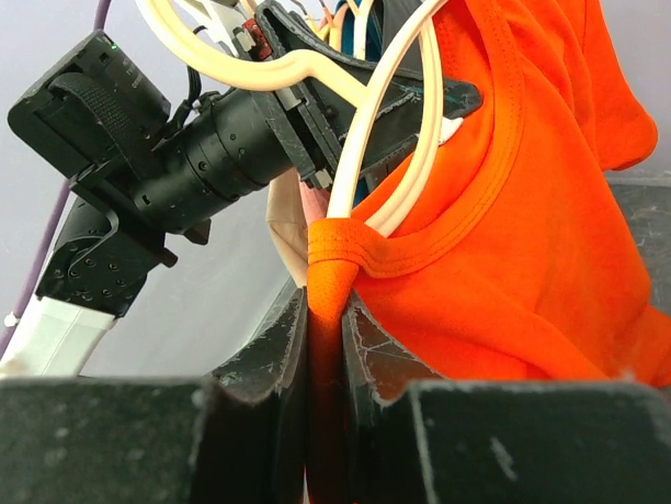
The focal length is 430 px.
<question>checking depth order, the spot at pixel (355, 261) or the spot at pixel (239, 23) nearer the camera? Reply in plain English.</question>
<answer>Between the spot at pixel (355, 261) and the spot at pixel (239, 23), the one closer to the camera is the spot at pixel (355, 261).</answer>
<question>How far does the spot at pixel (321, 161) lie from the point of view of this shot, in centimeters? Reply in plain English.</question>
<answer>The z-distance from the camera to the spot at pixel (321, 161) is 23.3 cm.</answer>
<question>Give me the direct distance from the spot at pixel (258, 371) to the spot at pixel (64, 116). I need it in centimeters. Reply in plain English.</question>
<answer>The direct distance between the spot at pixel (258, 371) and the spot at pixel (64, 116) works out to 20.7 cm.</answer>
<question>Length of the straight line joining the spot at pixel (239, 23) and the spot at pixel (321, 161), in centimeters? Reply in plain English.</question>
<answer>Measured point to point, the spot at pixel (239, 23) and the spot at pixel (321, 161) are 8.3 cm apart.</answer>
